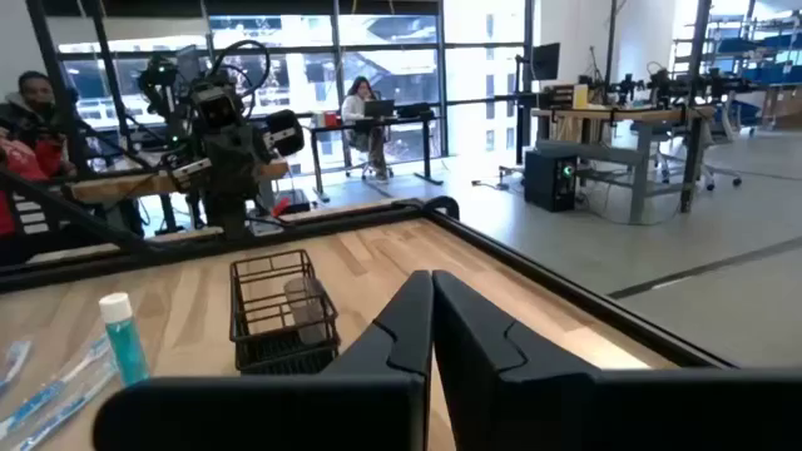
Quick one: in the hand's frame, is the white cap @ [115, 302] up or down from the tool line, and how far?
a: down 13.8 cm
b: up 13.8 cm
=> a
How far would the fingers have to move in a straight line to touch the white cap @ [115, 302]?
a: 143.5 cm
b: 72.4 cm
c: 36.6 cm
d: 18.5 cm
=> c
